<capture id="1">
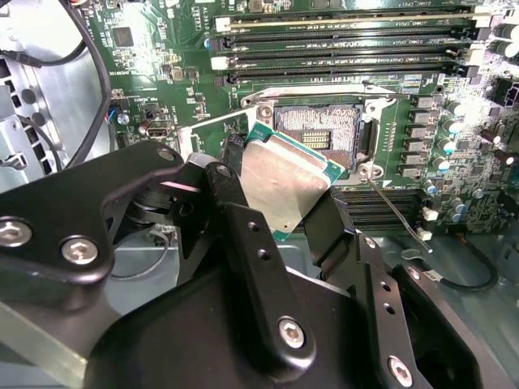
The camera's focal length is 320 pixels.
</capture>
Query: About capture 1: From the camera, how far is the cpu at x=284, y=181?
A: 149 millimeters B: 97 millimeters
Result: A: 149 millimeters
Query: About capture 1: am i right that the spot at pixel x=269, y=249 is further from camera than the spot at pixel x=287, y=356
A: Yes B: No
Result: A: Yes
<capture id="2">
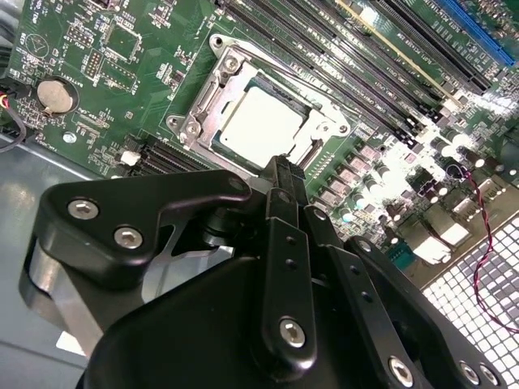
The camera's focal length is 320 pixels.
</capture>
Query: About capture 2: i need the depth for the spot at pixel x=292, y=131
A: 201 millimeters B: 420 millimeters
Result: A: 201 millimeters
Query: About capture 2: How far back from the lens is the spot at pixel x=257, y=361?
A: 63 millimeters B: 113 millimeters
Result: A: 63 millimeters
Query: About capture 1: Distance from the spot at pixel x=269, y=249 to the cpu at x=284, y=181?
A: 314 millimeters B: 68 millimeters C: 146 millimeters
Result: B: 68 millimeters
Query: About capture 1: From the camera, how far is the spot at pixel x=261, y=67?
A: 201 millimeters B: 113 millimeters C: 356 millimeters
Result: A: 201 millimeters
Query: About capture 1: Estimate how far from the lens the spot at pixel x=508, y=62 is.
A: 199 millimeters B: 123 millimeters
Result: A: 199 millimeters
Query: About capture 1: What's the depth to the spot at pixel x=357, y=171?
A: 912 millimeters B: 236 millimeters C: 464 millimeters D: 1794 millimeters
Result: B: 236 millimeters
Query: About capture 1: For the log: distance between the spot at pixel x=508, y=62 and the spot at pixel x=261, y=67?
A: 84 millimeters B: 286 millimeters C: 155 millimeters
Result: C: 155 millimeters
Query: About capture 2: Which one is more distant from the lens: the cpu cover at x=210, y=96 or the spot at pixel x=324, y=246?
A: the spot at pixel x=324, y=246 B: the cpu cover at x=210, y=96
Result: B: the cpu cover at x=210, y=96
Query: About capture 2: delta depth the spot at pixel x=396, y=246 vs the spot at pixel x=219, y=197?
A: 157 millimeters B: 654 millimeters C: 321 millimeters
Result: A: 157 millimeters
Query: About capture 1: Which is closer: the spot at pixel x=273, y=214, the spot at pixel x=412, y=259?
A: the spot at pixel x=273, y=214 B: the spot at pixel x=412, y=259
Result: A: the spot at pixel x=273, y=214
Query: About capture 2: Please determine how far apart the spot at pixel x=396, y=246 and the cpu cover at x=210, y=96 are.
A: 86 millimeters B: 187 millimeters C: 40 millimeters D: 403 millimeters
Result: B: 187 millimeters
